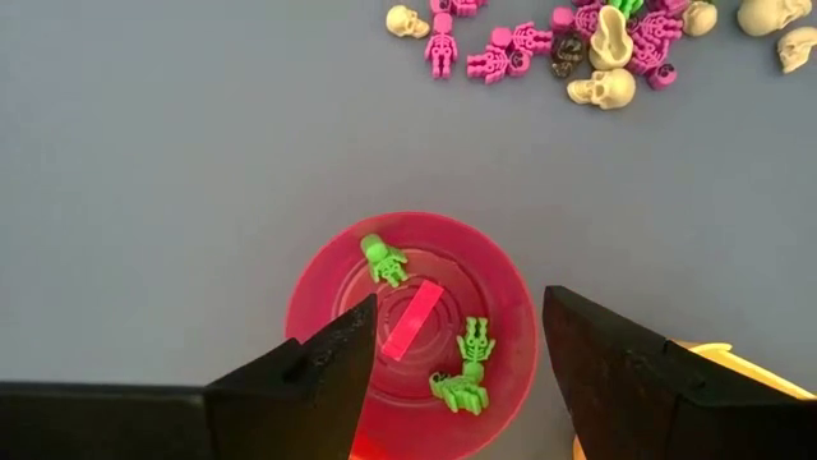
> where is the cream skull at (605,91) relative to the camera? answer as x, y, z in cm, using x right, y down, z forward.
[10.5, -7.7, 22.2]
